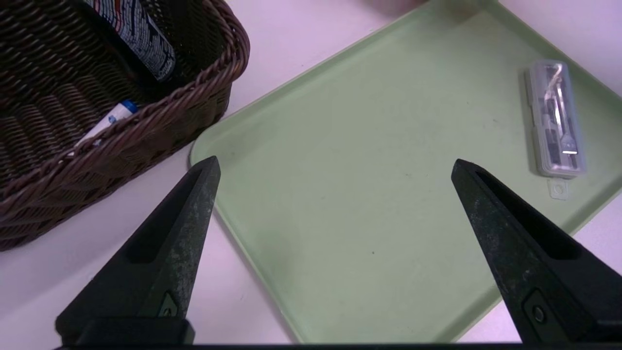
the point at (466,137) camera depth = 306 millimetres.
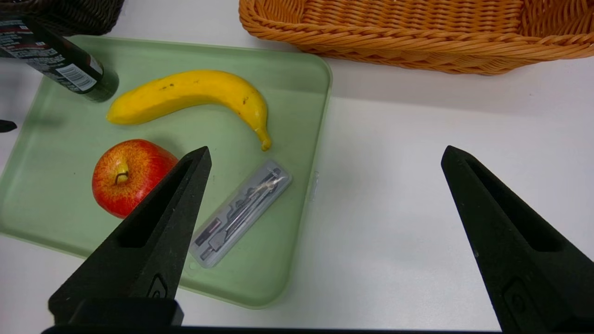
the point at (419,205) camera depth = 286 millimetres.
